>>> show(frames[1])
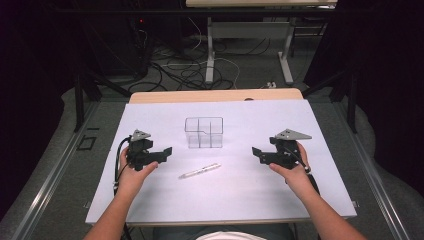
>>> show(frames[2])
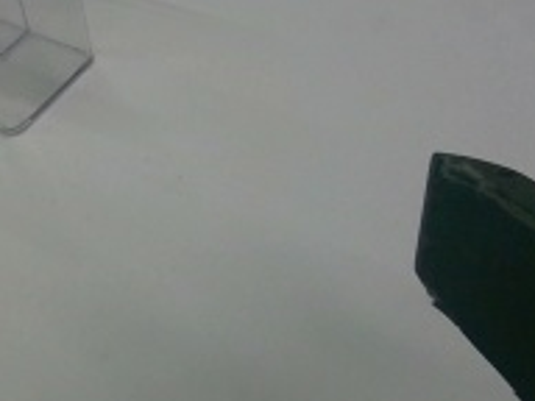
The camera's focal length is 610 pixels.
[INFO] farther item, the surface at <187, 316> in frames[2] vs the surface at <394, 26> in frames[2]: the surface at <394, 26> in frames[2]
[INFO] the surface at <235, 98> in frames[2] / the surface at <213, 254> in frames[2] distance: 7.8 centimetres
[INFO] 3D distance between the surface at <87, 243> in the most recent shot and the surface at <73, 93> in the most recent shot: 8.2 centimetres
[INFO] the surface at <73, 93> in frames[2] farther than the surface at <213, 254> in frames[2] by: 4.7 centimetres
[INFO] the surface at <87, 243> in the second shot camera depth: 20.7 centimetres
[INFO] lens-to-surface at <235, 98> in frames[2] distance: 25.6 centimetres
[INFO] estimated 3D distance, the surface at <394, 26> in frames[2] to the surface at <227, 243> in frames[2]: 14.1 centimetres
